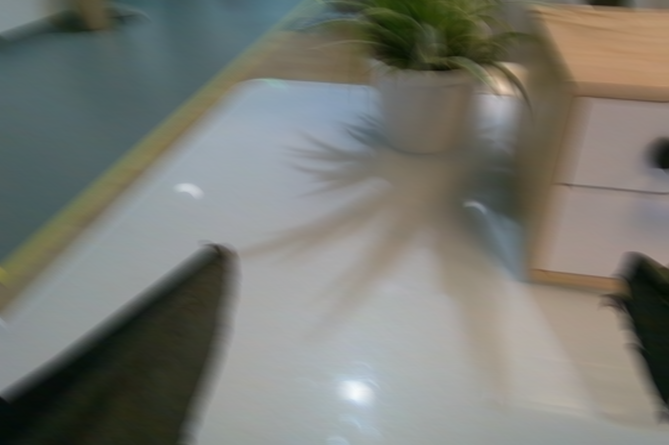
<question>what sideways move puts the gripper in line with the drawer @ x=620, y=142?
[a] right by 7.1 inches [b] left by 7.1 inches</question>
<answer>a</answer>
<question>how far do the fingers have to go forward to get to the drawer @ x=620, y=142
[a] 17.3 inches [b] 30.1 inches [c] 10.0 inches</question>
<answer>c</answer>
